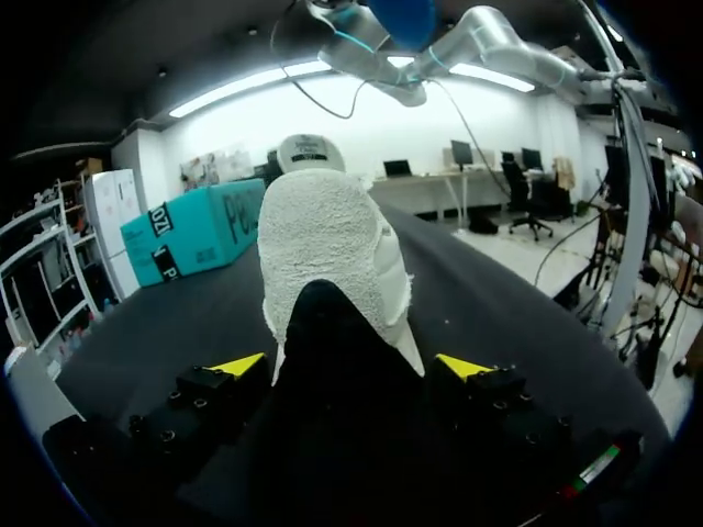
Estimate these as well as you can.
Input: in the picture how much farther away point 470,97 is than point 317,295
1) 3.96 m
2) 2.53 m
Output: 2)
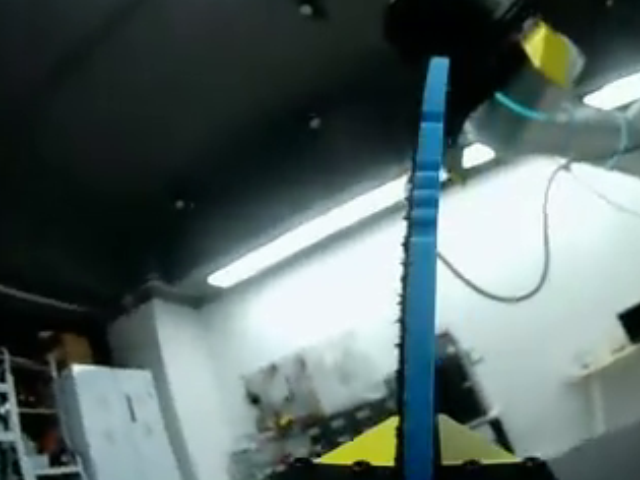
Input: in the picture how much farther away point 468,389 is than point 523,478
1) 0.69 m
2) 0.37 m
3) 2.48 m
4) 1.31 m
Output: 3)
